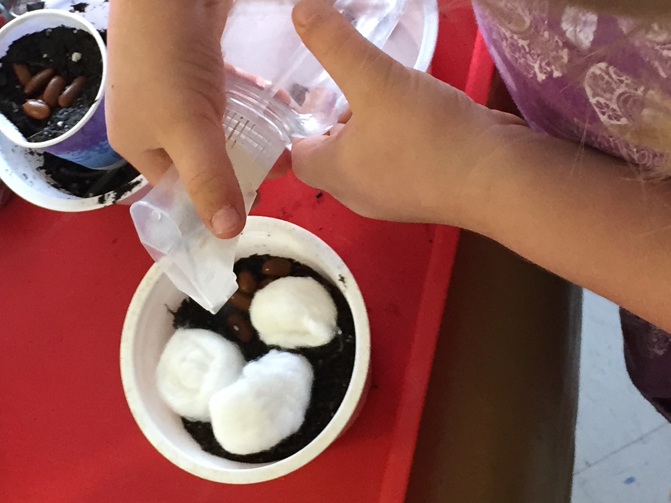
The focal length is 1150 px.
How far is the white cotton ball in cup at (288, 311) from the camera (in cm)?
61.4
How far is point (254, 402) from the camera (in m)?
0.59
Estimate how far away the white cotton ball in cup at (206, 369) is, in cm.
61.5
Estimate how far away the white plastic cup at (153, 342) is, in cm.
61.7
